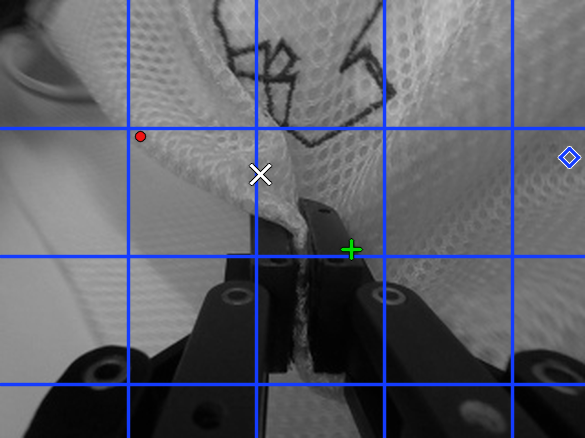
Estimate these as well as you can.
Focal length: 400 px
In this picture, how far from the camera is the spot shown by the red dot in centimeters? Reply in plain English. From the lens, the spot shown by the red dot is about 12.8 cm away.
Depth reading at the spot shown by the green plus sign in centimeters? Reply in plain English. Along the camera's viewing axis, the spot shown by the green plus sign is 8.5 cm out.
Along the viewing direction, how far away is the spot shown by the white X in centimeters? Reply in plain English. As far as I can tell, the spot shown by the white X is 11.1 cm from the camera.
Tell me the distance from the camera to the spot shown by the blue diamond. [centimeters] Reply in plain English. The camera sees the spot shown by the blue diamond at a depth of 13.6 cm.
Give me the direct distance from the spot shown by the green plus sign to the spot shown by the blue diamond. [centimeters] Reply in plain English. In the real scene, the spot shown by the green plus sign and the spot shown by the blue diamond are separated by 9.6 cm, point to point.
